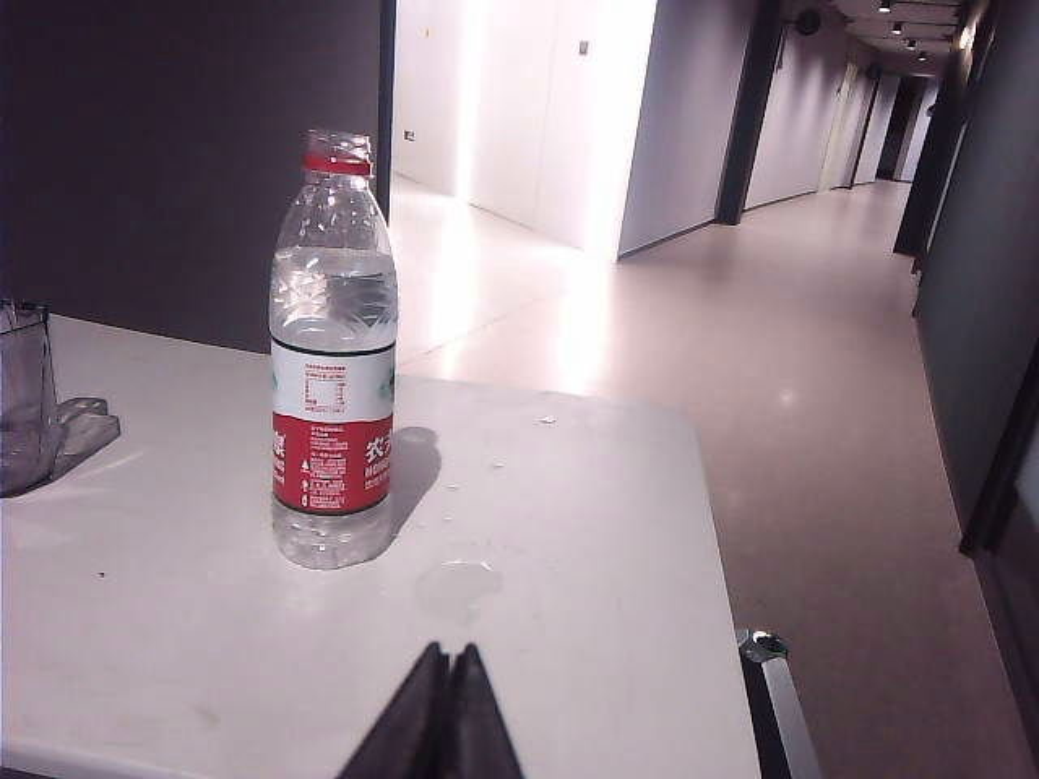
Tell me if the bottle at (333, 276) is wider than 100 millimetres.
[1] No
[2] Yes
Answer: 1
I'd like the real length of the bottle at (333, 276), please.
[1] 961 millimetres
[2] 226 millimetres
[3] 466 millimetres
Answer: 2
